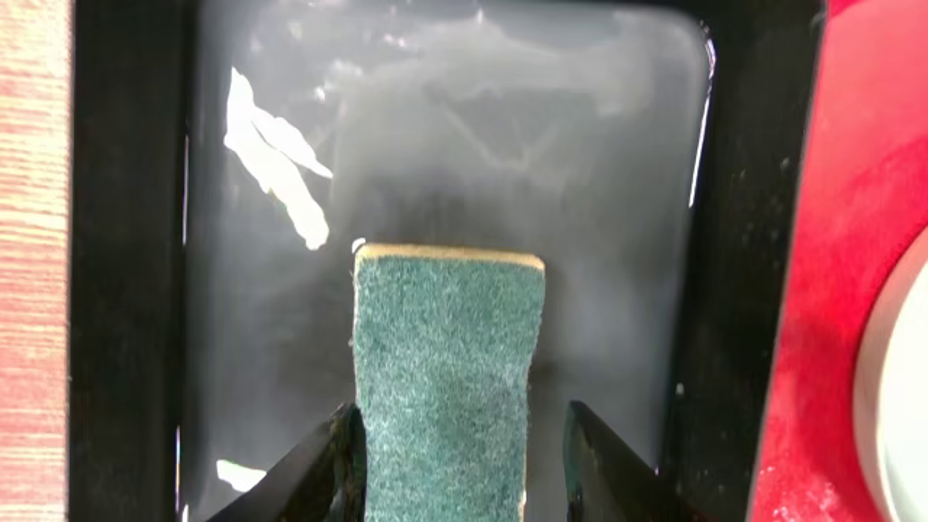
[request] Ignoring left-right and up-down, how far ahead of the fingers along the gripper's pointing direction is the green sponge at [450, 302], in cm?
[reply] 4.4
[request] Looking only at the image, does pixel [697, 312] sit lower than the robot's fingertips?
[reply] no
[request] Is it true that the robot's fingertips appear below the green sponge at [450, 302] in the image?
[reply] yes
